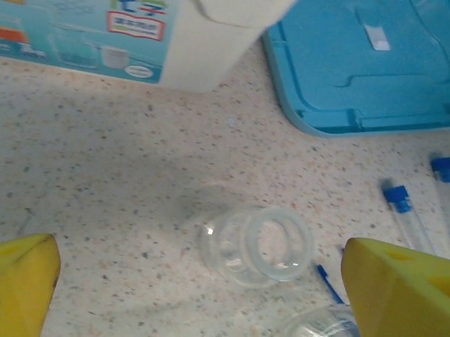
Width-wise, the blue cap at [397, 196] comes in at 1.5 centimetres.
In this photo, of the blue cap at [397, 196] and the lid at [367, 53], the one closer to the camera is the blue cap.
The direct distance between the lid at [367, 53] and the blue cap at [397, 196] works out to 13.5 centimetres.
